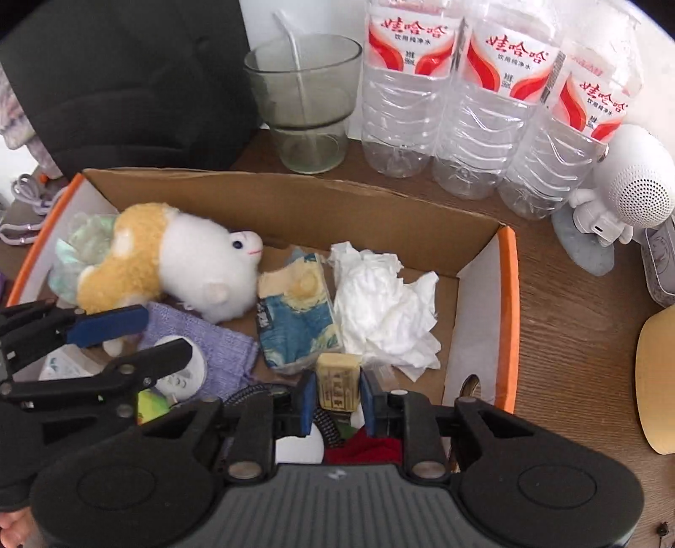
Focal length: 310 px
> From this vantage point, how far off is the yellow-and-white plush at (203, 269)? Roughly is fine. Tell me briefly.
The distance from the camera to the yellow-and-white plush at (203, 269) is 17 centimeters.
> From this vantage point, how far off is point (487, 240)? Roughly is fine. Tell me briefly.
The distance from the camera to point (487, 240) is 16 centimeters.
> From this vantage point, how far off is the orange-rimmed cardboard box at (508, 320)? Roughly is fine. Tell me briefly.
The distance from the camera to the orange-rimmed cardboard box at (508, 320) is 13 centimeters.
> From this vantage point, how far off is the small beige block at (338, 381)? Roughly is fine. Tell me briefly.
The distance from the camera to the small beige block at (338, 381) is 13 centimeters.
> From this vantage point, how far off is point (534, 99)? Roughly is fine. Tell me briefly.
The distance from the camera to point (534, 99) is 14 centimeters.
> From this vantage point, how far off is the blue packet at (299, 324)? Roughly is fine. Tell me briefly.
The distance from the camera to the blue packet at (299, 324) is 18 centimeters.
